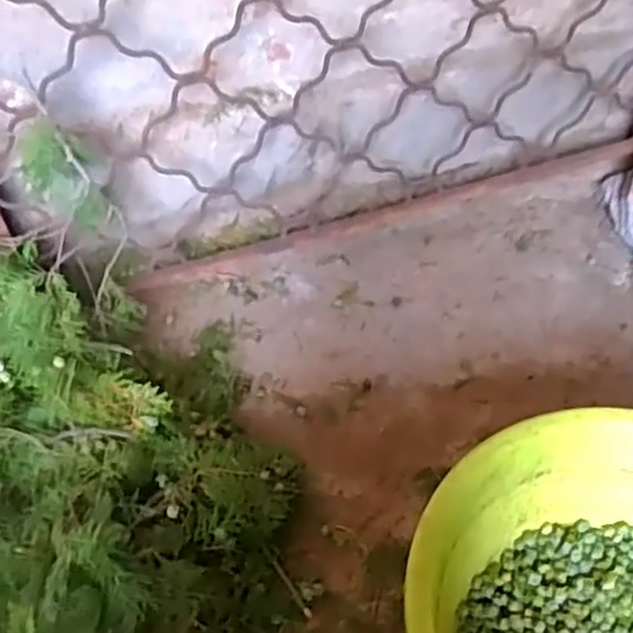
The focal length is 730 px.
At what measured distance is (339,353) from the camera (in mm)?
1082

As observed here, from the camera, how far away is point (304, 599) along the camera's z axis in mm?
815

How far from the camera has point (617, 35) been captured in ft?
4.057

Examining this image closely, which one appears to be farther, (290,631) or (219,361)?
(219,361)

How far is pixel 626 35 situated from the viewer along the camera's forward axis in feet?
4.041

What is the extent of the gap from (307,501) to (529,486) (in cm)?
27.8

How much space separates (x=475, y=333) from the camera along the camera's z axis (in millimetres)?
1105

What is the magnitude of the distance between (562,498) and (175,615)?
0.468 m

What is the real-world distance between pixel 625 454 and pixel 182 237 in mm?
704

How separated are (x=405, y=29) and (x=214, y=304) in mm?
496

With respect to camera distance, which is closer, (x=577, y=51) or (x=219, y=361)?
(x=219, y=361)

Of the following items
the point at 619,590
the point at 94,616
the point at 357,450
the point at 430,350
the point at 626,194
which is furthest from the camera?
the point at 626,194

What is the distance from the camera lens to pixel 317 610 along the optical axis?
0.815 meters

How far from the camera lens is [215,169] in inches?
44.55

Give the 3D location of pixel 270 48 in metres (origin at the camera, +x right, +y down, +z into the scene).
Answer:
(-0.062, -0.371, 1.100)

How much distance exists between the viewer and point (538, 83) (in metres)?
1.233

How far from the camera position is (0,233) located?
101.5 centimetres

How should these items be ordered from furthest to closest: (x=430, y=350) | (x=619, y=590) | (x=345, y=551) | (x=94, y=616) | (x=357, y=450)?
1. (x=430, y=350)
2. (x=357, y=450)
3. (x=345, y=551)
4. (x=619, y=590)
5. (x=94, y=616)

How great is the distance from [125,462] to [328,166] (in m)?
0.583

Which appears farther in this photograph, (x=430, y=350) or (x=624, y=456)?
(x=430, y=350)

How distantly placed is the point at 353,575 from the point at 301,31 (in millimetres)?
759

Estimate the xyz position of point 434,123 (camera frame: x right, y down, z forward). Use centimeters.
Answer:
(19.0, -29.7, 119.8)

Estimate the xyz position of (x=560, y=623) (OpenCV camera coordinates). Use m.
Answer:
(0.271, 0.341, 0.757)
